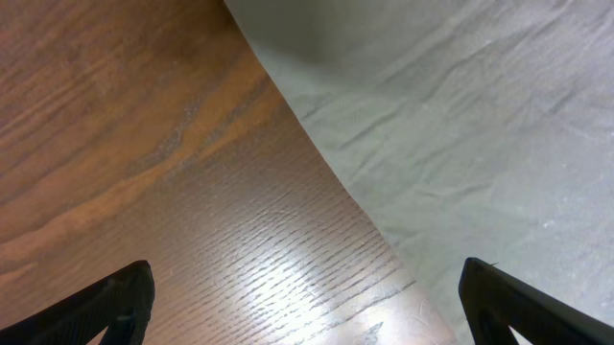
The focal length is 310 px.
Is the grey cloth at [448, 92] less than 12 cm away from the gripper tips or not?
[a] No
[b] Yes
a
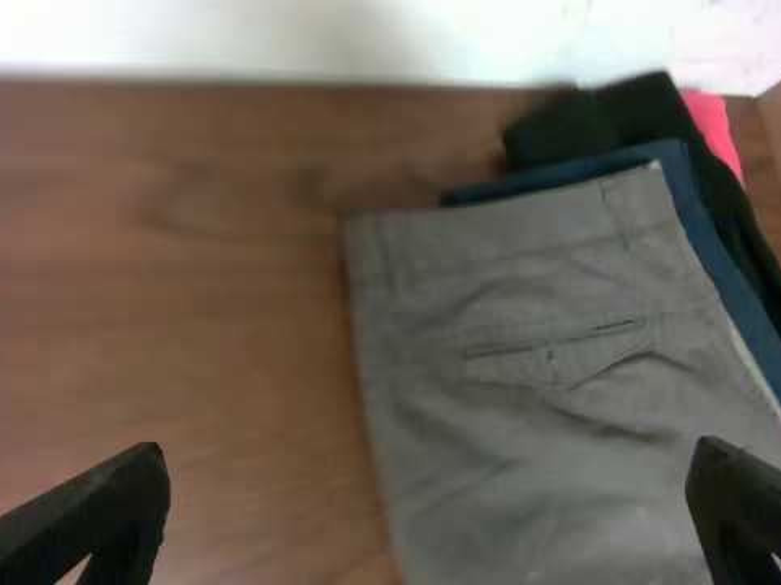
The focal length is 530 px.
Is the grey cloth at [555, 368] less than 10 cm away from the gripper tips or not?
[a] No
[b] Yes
a
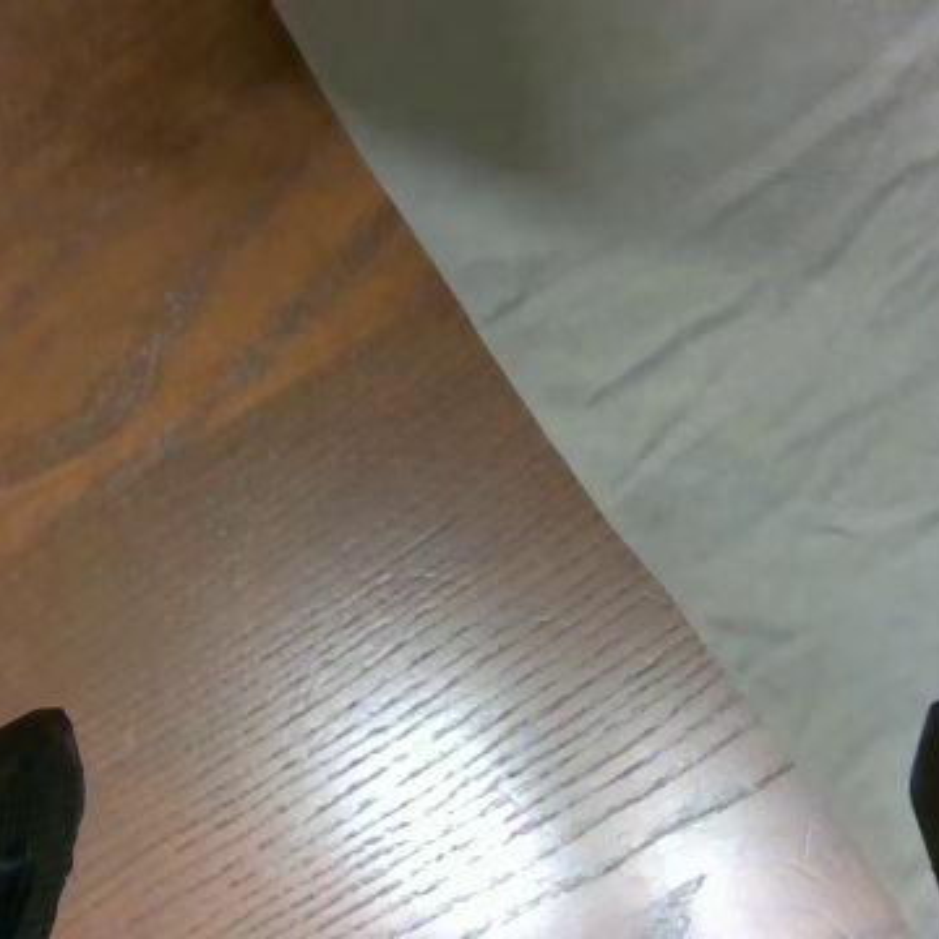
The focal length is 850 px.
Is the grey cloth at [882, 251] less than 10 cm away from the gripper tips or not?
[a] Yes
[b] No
b
